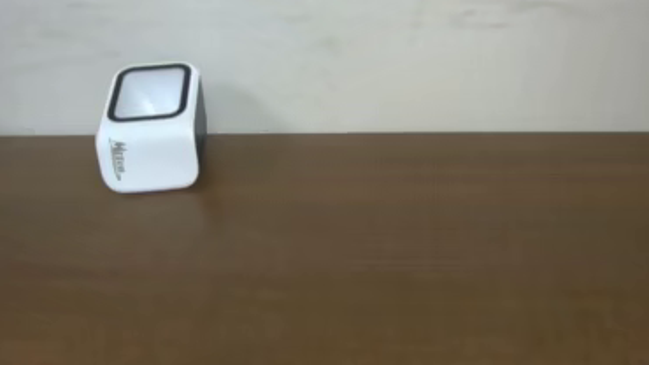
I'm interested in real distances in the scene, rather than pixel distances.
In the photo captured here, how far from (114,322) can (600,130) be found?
504 mm

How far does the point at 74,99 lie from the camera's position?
0.665 m

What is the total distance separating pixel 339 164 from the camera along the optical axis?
1.861ft

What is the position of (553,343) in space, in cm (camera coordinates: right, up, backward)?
(13.7, -9.6, -33.3)

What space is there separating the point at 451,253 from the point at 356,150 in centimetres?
20.1

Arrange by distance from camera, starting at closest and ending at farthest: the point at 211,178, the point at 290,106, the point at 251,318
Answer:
the point at 251,318 → the point at 211,178 → the point at 290,106

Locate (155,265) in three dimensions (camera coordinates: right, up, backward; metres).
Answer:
(-0.128, -0.063, -0.434)

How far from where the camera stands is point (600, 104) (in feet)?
1.901

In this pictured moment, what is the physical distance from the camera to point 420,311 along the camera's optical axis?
36.7cm

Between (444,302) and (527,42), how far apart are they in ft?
1.028

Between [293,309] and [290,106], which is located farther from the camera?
[290,106]

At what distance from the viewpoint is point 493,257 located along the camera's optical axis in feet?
1.360

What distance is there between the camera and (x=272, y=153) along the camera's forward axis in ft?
1.979

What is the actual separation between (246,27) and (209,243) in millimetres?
250

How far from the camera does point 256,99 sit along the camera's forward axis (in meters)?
0.633

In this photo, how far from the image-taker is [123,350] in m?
0.356

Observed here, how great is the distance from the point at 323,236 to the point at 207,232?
97mm

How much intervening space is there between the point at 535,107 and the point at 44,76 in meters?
0.546

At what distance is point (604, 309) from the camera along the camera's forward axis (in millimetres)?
356

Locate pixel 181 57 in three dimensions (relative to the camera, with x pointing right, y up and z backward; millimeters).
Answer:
(-154, 135, -622)

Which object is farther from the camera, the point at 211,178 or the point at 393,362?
the point at 211,178

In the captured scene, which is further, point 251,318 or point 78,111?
point 78,111

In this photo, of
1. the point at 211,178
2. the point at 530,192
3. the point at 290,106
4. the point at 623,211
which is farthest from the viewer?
the point at 290,106
